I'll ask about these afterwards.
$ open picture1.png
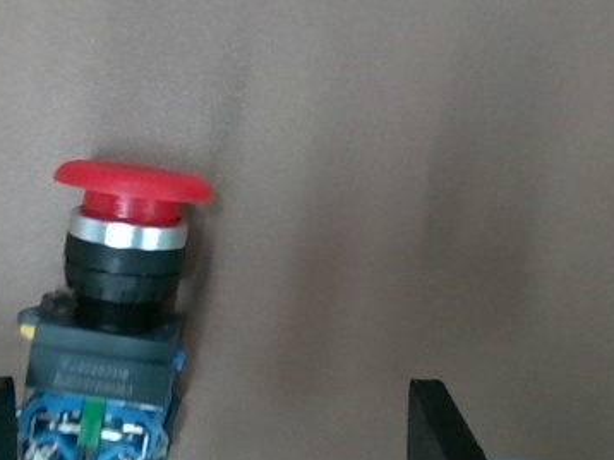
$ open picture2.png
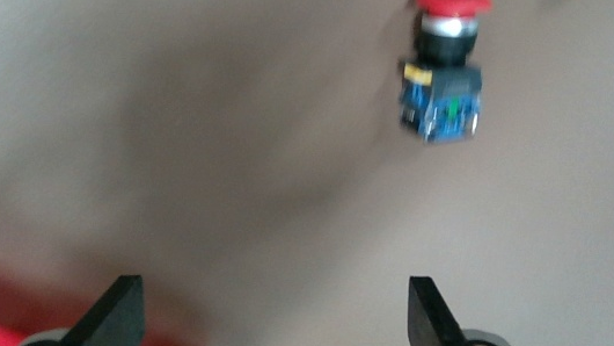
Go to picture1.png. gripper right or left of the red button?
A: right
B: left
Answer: A
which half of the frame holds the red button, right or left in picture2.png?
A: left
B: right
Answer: B
